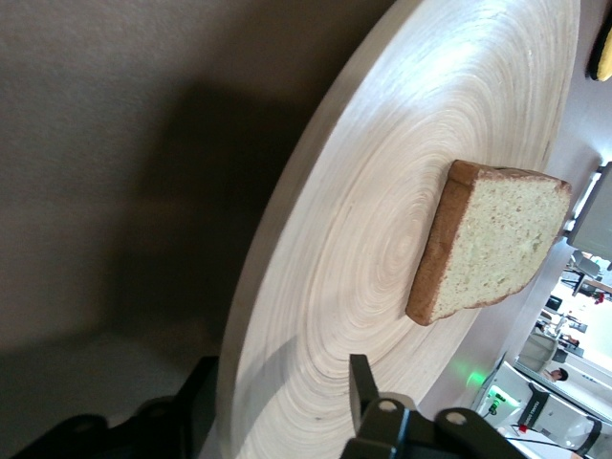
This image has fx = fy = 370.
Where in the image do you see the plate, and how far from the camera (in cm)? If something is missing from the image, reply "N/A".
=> (382,191), 17.8 cm
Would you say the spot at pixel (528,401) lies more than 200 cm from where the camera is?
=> no
